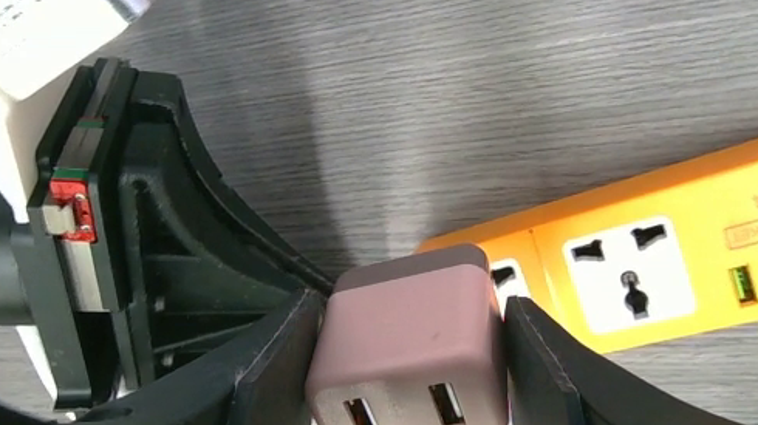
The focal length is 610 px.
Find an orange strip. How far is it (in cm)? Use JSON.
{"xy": [701, 244], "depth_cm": 18.4}
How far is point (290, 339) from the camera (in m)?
0.11
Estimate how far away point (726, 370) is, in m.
0.23
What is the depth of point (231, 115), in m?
0.25
